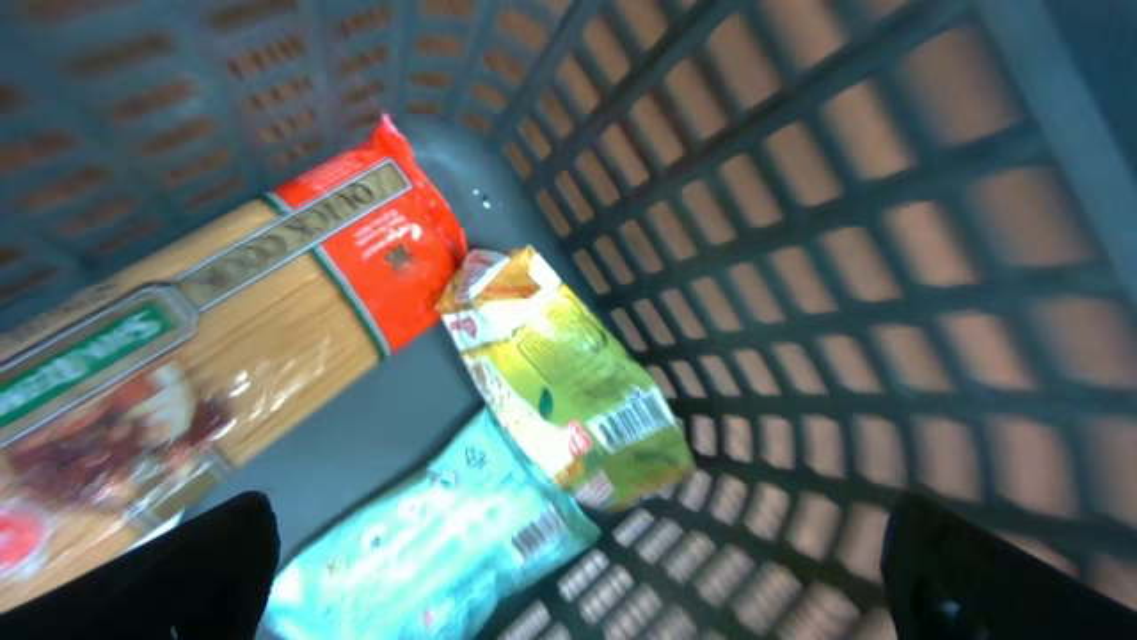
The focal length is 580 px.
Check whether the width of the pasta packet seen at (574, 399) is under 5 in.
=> yes
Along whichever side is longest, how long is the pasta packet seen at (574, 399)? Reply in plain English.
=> 5.3 in, roughly.
